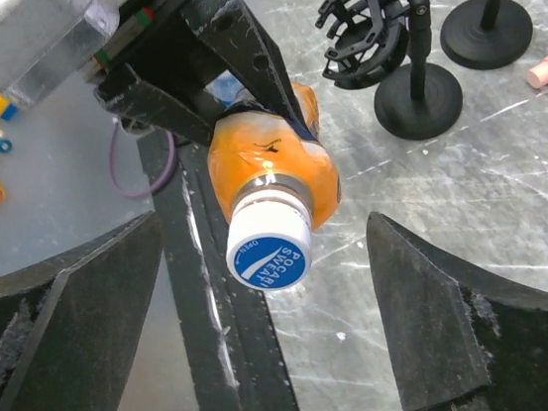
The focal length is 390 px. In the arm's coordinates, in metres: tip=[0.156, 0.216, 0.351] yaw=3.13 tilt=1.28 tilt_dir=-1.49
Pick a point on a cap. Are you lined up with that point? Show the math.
Cap: pixel (269, 228)
Where the gripper would land, going straight down: (263, 219)
Gap right in the picture: about 0.007 m
Gap up in the picture: about -0.007 m
Picture right, in the arm's axes = (cos(yaw), sin(yaw)) = (cos(3.13), sin(3.13)) = (-1.000, 0.012)
Picture up, in the arm's axes = (-sin(yaw), cos(yaw)) = (-0.012, -1.000)
Move = gap right * picture right + gap up * picture up = 0.007 * (-1.000, 0.012) + (-0.007) * (-0.012, -1.000) = (-0.007, 0.007) m
Target = tip + move = (0.156, 0.216) + (-0.007, 0.007) = (0.149, 0.223) m
Length of the move = sqrt((-0.007)^2 + 0.007^2) = 0.010 m
Lined up (within 0.02 m)? 0.010 < 0.02, so yes
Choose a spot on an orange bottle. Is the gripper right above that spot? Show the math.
Orange bottle: pixel (274, 173)
Where the gripper would land, going straight down: (263, 219)
Gap right in the picture: about 0.004 m
Gap up in the picture: about 0.019 m
Picture right, in the arm's axes = (cos(yaw), sin(yaw)) = (cos(3.13), sin(3.13)) = (-1.000, 0.012)
Picture up, in the arm's axes = (-sin(yaw), cos(yaw)) = (-0.012, -1.000)
Move = gap right * picture right + gap up * picture up = 0.004 * (-1.000, 0.012) + 0.019 * (-0.012, -1.000) = (-0.004, -0.019) m
Target = tip + move = (0.156, 0.216) + (-0.004, -0.019) = (0.152, 0.197) m
Length of the move = sqrt((-0.004)^2 + (-0.019)^2) = 0.019 m
Lined up (within 0.02 m)? 0.019 < 0.02, so yes
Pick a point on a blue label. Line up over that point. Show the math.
Blue label: pixel (269, 262)
Where the gripper would land, going straight down: (263, 219)
Gap right in the picture: about 0.004 m
Gap up in the picture: about -0.017 m
Picture right, in the arm's axes = (cos(yaw), sin(yaw)) = (cos(3.13), sin(3.13)) = (-1.000, 0.012)
Picture up, in the arm's axes = (-sin(yaw), cos(yaw)) = (-0.012, -1.000)
Move = gap right * picture right + gap up * picture up = 0.004 * (-1.000, 0.012) + (-0.017) * (-0.012, -1.000) = (-0.004, 0.017) m
Target = tip + move = (0.156, 0.216) + (-0.004, 0.017) = (0.152, 0.233) m
Length of the move = sqrt((-0.004)^2 + 0.017^2) = 0.017 m
Lined up before the move (within 0.02 m)? 0.017 < 0.02, so yes
